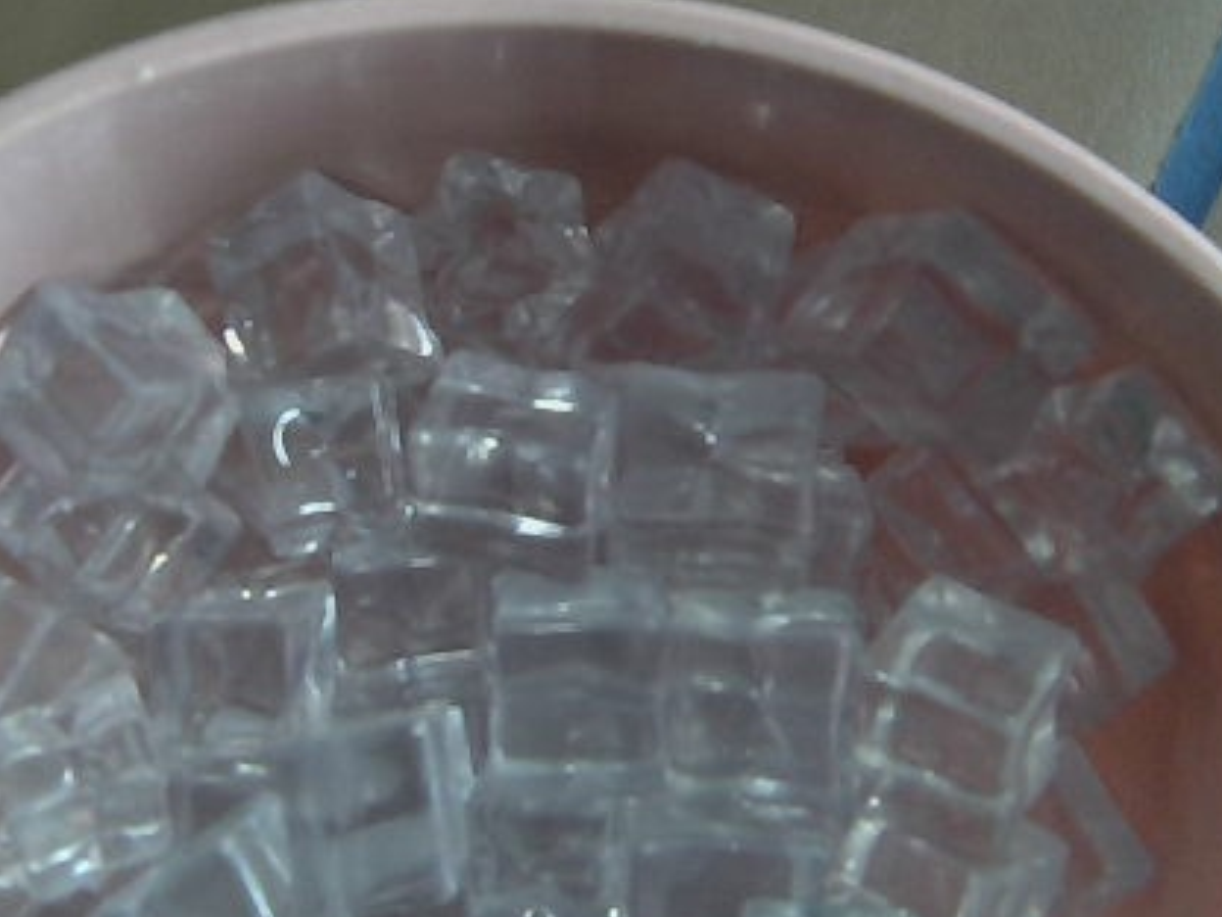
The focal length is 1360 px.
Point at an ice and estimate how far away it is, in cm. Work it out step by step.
Location: (98, 386)
Opposite edges: (92, 493), (102, 296)
Size in the image = sqrt((102 - 92)**2 + (493 - 296)**2) = 197 px
True size ~ 2.5 cm
Depth = focal length * true size / size in the image = 1360 * 2.5 / 197 = 17.3 cm
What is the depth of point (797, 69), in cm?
12.0
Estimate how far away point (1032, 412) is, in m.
0.16
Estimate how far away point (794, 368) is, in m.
0.17
